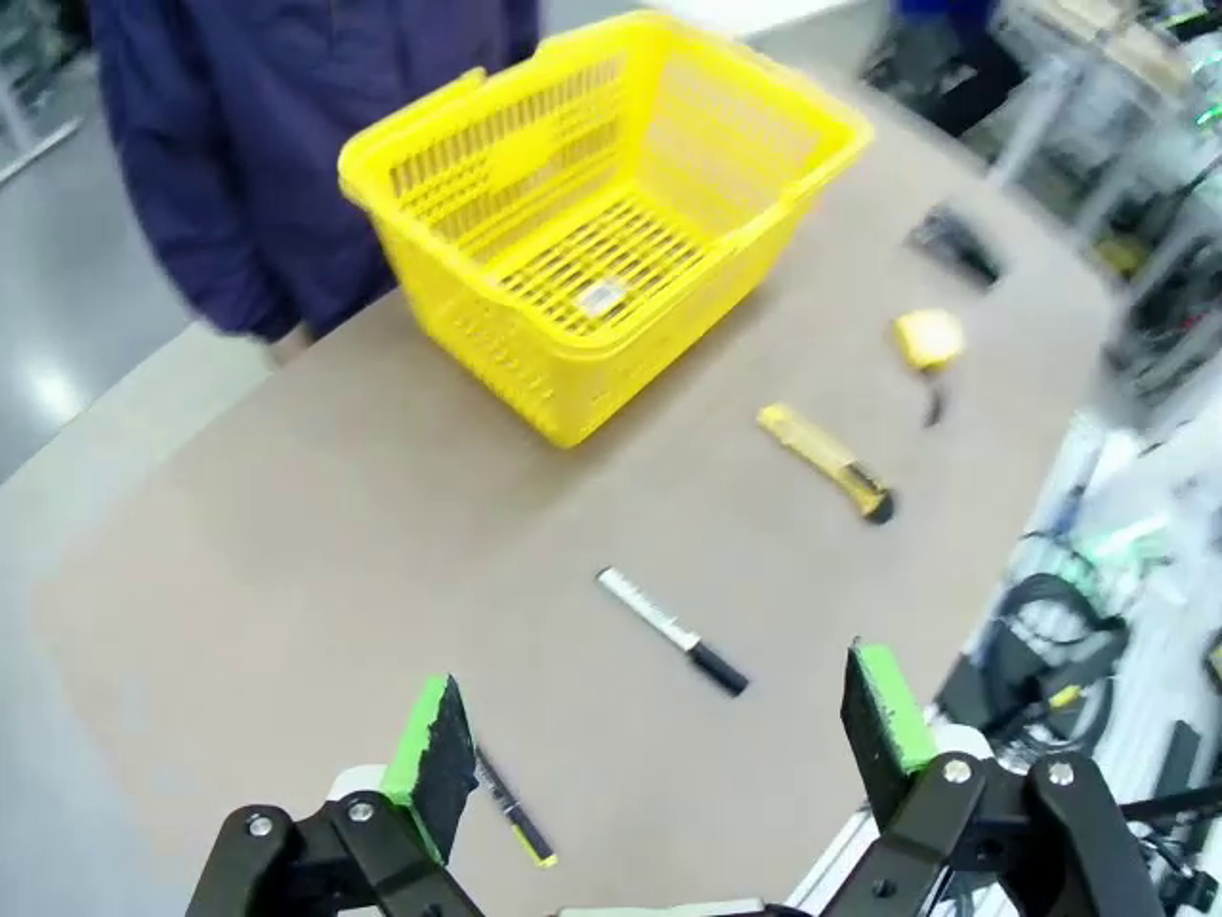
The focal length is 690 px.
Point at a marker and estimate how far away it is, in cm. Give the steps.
Position in the image: (673, 633)
Opposite edges: (602, 571), (743, 691)
Size in the image = √((743 - 602)² + (691 - 571)²) = 185 px
Actual size ≈ 13.7 cm
Depth = focal length × actual size / size in the image = 690 × 13.7 / 185 = 51.1 cm
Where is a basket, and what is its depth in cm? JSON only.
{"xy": [602, 213], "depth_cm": 68.3}
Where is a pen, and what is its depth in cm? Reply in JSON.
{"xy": [522, 816], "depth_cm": 42.0}
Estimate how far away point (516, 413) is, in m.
0.571
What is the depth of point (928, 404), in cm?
62.6
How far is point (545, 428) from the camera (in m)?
0.538
